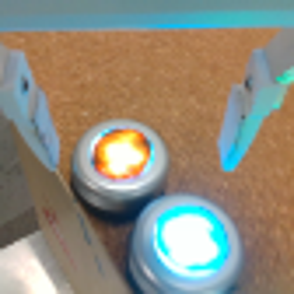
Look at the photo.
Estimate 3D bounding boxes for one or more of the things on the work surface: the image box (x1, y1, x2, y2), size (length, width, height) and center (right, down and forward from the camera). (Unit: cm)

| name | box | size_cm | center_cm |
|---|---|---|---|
| round silver push light | [70, 119, 168, 214] | [6.4, 6.3, 4.6] | [-1.9, 1.6, 25.9] |

